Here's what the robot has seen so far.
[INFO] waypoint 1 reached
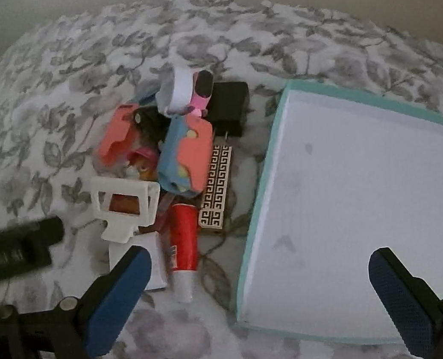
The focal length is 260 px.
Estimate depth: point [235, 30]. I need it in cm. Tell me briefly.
Around 36.2 centimeters.
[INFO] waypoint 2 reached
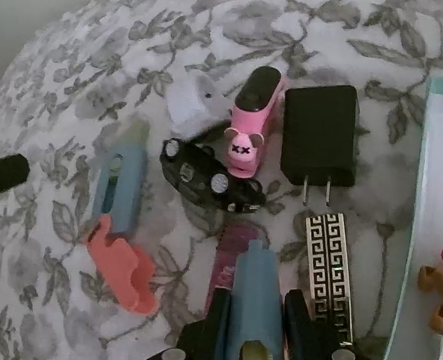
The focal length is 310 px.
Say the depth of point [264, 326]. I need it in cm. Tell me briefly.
I'd estimate 9.1 centimeters.
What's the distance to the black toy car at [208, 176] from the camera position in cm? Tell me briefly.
Roughly 16.9 centimeters.
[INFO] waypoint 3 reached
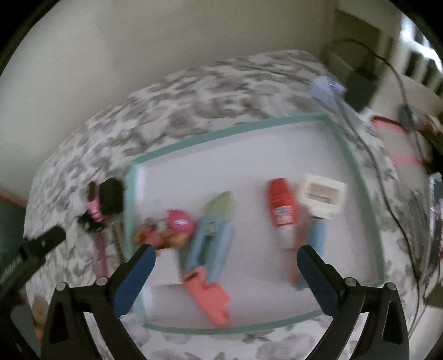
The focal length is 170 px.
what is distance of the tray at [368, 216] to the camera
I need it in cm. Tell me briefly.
Its depth is about 14.6 centimeters.
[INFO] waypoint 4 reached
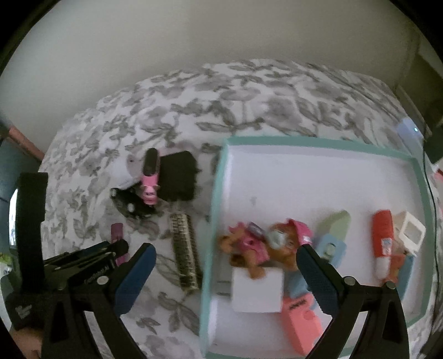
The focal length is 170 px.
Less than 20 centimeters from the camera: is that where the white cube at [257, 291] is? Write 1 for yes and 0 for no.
1
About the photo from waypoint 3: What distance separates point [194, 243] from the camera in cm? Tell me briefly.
I'd estimate 17.4 centimeters.
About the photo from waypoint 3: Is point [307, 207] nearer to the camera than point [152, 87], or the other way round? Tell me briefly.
Point [307, 207] sits closer.
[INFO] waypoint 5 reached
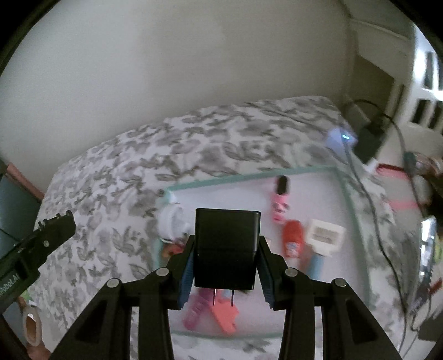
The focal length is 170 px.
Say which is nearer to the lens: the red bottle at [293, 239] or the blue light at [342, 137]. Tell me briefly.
The red bottle, by the look of it.
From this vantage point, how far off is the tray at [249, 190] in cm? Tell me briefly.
About 27.6 centimeters.
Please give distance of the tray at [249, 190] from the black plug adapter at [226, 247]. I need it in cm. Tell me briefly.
About 18.6 centimeters, straight-line.
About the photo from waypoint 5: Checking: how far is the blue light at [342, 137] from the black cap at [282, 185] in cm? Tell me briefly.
Roughly 18.7 centimeters.
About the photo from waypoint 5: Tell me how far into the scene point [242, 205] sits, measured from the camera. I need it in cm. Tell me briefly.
Point [242, 205] sits about 26.6 centimeters away.
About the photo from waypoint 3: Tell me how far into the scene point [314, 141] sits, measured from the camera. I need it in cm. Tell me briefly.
It's roughly 20.4 centimeters from the lens.
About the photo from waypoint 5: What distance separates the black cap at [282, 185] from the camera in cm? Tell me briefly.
Roughly 21.7 centimeters.
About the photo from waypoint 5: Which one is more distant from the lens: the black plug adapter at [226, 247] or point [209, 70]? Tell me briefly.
point [209, 70]
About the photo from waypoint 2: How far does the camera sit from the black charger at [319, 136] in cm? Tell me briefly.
Approximately 15.2 centimeters.
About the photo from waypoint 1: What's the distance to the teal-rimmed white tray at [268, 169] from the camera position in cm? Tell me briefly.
Its depth is about 20.6 centimeters.
